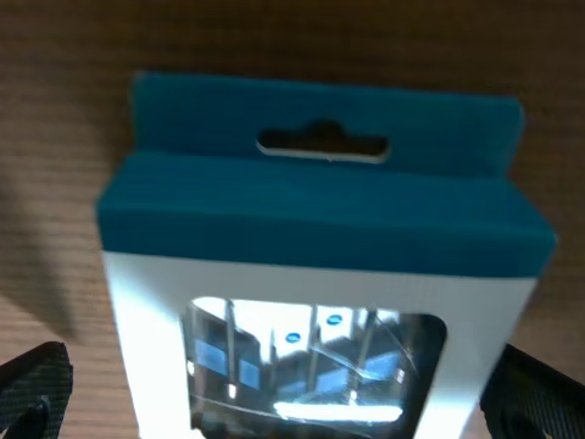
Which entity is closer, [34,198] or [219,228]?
[219,228]

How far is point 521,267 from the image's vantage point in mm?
66

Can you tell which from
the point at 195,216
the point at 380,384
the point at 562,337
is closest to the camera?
the point at 195,216

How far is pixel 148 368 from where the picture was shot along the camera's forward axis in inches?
3.05

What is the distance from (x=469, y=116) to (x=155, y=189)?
60 mm

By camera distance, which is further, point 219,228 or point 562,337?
point 562,337

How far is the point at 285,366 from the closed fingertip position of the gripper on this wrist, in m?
0.012

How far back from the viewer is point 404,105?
0.249ft

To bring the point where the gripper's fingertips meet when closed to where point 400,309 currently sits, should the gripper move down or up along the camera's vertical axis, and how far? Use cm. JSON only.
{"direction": "up", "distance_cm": 1.8}

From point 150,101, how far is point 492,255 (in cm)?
6.7

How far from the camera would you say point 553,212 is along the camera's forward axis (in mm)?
89

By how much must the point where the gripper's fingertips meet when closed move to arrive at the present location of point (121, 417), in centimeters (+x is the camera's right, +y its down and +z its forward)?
(-5.0, 2.7, 2.5)

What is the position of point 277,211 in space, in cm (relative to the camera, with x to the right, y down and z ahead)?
(-0.2, -0.1, 6.2)

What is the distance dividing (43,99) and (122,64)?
18 millimetres

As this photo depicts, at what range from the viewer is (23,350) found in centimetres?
10.7

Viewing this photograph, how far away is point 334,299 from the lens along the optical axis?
0.068 m

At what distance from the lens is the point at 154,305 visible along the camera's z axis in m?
0.069

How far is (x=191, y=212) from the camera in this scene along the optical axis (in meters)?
0.060

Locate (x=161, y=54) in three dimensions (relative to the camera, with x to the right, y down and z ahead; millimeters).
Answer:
(-24, -30, 72)

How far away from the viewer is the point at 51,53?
0.072 m

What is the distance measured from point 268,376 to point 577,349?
3.38 inches

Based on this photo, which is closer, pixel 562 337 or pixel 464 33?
pixel 464 33

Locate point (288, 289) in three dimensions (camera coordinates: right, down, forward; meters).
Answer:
(-0.001, 0.012, 0.067)

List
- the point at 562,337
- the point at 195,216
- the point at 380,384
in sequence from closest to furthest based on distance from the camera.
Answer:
the point at 195,216, the point at 380,384, the point at 562,337

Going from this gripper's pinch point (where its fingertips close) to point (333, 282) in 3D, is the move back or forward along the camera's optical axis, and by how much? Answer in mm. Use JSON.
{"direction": "back", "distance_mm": 29}

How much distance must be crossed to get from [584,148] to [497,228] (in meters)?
0.036

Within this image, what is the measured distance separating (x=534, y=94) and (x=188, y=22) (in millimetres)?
66
